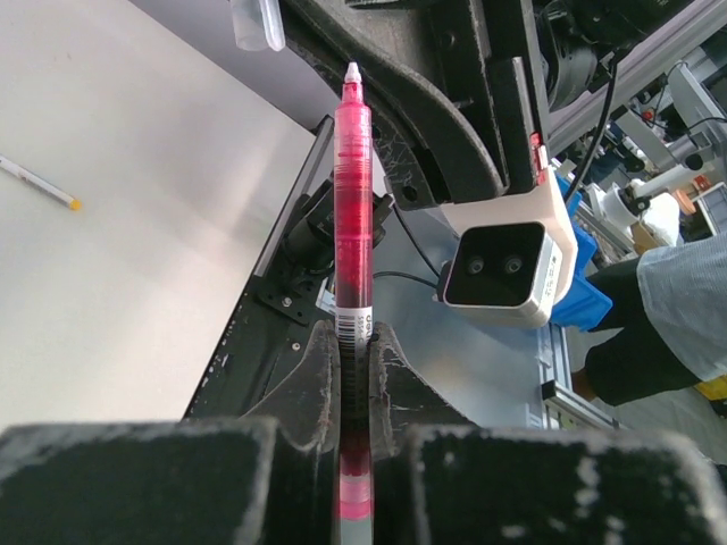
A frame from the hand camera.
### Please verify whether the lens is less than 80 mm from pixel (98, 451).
yep

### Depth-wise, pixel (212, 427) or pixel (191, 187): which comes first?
pixel (212, 427)

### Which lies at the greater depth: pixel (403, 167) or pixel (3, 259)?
pixel (3, 259)

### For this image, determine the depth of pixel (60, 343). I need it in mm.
413

